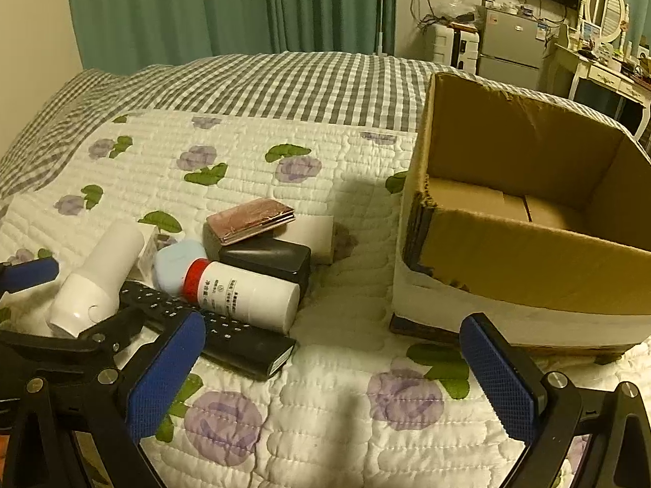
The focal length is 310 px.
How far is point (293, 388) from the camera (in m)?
0.154
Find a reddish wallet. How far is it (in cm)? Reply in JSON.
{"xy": [253, 220], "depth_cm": 24.1}
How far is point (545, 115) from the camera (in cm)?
22.4
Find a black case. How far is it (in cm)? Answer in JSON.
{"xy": [268, 260], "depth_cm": 21.9}
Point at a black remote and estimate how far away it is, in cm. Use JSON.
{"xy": [221, 332], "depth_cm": 16.7}
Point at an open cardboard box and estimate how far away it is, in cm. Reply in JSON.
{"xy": [553, 258], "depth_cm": 10.4}
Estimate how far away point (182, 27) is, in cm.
111.0
